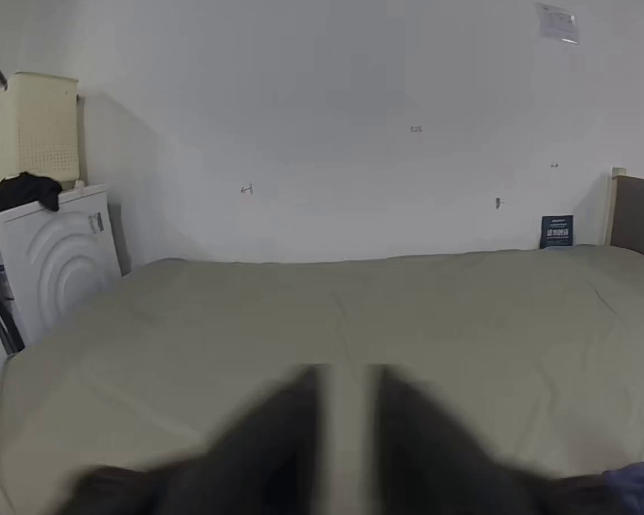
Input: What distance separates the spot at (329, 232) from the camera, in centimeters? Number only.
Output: 121.1
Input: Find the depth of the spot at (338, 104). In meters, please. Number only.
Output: 1.062
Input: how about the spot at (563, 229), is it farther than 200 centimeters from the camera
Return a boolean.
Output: false
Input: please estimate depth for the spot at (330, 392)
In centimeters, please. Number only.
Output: 50.4
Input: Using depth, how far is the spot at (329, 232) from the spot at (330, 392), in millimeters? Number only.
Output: 775
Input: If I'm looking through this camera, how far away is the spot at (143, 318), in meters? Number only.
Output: 0.757
